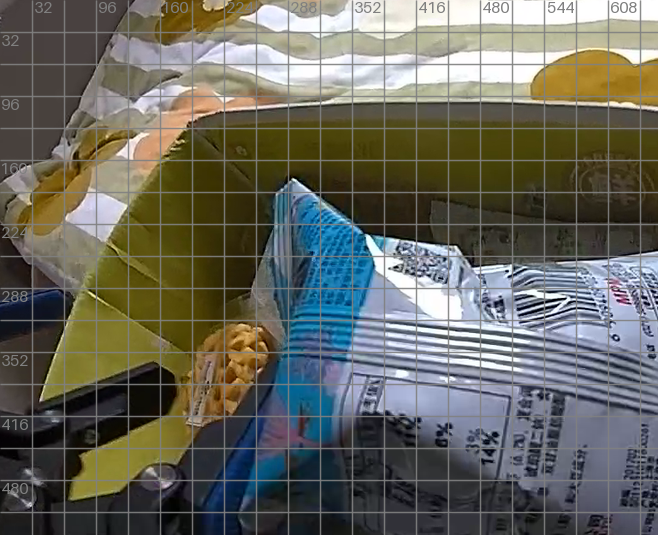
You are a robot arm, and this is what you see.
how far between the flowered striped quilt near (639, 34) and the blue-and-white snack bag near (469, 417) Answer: 0.638m.
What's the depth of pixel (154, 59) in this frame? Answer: 0.884m.
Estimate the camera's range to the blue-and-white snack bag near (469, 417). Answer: 0.075m.
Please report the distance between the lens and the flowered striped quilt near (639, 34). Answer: 0.512m.
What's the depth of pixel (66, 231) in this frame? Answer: 0.691m.
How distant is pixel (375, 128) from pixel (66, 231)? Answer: 0.624m.
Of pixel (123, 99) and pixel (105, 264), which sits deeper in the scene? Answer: Pixel (123, 99).
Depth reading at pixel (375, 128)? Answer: 0.213m.
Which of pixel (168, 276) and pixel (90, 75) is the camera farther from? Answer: Pixel (90, 75).
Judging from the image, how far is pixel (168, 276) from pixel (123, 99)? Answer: 0.728m.
